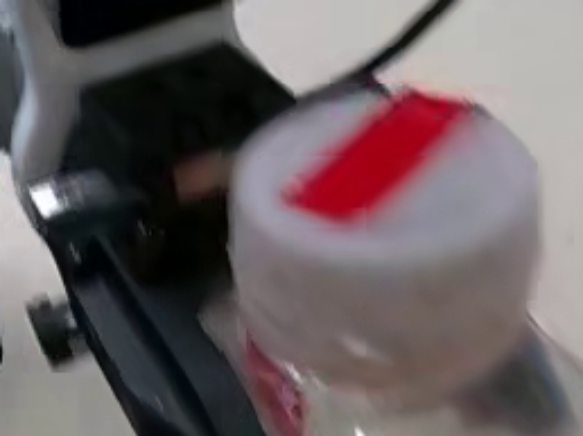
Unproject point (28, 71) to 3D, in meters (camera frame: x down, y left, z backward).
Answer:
(-0.030, 0.054, -0.181)

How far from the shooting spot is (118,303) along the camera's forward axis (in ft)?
0.550

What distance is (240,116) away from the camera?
181mm

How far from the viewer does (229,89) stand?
0.184m

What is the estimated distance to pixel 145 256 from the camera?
170 millimetres

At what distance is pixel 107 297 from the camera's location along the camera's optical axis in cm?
16.9

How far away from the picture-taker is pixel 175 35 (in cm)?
18.0

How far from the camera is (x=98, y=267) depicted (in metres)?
0.173

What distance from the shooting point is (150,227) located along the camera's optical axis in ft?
0.559

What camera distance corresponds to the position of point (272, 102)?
185 millimetres
